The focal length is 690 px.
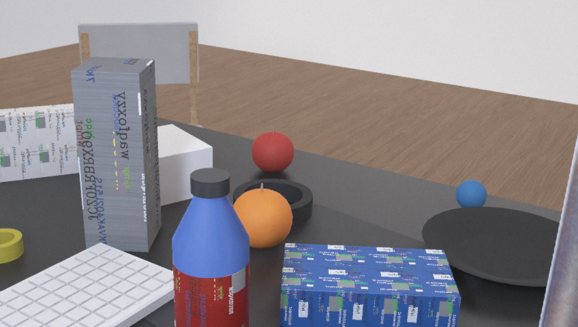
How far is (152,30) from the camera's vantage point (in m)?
2.460

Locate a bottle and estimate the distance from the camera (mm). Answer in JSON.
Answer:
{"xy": [210, 257], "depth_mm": 510}

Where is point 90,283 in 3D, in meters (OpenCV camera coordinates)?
(-0.194, 0.117, 0.672)

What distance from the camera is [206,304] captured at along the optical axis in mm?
524

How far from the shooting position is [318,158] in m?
1.064

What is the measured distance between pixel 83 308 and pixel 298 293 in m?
0.200

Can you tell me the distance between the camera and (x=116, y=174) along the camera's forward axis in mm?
735

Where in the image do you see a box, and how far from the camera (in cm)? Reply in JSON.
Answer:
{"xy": [367, 287], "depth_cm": 63.2}

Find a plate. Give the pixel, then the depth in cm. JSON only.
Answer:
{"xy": [495, 243], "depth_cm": 80.3}

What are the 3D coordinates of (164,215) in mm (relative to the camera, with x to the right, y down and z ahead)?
(-156, 65, 858)

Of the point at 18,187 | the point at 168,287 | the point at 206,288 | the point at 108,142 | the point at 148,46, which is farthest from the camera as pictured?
the point at 148,46

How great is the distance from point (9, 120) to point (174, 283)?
494 mm

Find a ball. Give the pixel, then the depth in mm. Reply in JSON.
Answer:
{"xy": [471, 194], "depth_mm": 878}

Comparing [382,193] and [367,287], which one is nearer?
[367,287]

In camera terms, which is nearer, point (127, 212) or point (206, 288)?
point (206, 288)

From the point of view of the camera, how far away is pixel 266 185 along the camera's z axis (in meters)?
0.905

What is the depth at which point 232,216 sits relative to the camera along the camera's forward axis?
523 mm

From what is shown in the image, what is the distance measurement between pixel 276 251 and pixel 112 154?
8.28 inches

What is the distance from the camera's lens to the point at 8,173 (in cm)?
93.9

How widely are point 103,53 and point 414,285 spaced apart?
203.1cm

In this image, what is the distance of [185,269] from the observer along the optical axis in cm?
51.9
